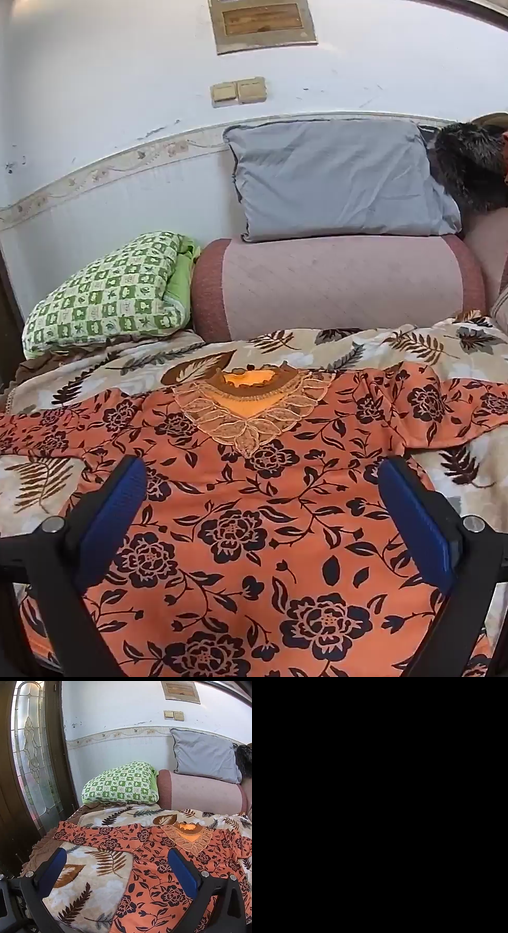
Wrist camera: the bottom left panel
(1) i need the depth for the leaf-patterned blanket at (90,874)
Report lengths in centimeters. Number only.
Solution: 34.5
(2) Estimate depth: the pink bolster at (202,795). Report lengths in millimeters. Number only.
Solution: 680
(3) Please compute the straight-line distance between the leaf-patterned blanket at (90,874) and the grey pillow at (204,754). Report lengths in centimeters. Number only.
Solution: 99.9
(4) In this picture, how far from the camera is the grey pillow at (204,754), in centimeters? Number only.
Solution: 68.3
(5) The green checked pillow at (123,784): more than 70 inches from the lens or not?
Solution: no
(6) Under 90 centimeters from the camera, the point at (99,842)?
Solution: yes
